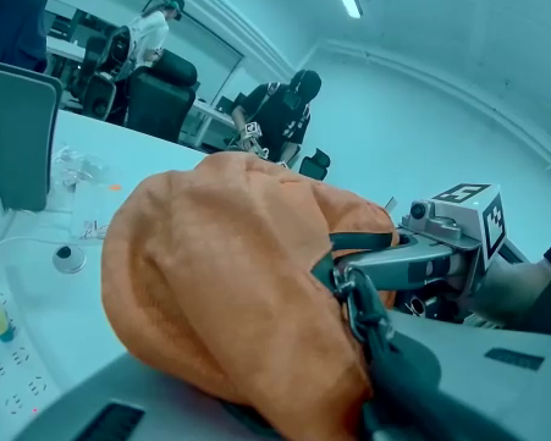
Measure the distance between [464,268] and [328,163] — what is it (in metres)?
2.160

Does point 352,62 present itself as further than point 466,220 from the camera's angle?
Yes

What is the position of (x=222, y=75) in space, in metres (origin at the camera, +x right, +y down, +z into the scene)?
(-0.980, -2.349, 2.593)

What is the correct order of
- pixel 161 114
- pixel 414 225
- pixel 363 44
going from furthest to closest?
pixel 363 44, pixel 161 114, pixel 414 225

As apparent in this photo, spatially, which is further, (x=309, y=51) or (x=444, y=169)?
(x=309, y=51)

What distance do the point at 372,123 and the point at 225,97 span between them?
2.362m

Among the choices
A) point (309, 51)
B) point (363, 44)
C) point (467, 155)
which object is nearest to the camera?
point (467, 155)

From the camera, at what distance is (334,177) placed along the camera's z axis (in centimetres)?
220.9

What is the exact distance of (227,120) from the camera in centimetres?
259.5

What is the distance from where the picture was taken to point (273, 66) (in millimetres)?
2564

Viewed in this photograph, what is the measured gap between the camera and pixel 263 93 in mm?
1013

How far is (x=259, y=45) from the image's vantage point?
2128 millimetres

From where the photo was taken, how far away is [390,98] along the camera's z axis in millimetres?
1793

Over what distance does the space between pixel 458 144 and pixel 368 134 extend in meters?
1.118

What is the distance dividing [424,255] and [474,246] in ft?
0.179

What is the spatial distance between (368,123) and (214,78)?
8.288ft

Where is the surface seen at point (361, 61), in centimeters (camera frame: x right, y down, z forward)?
(115.6, -240.5, 200.5)

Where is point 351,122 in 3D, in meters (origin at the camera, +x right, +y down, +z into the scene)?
(0.954, -1.302, 2.096)

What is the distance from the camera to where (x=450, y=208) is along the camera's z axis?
0.431 ft

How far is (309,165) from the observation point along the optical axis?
6.775ft

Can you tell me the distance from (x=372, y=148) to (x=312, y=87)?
1.426 m

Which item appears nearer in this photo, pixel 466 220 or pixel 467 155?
pixel 466 220

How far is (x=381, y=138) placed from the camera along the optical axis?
1.873 meters
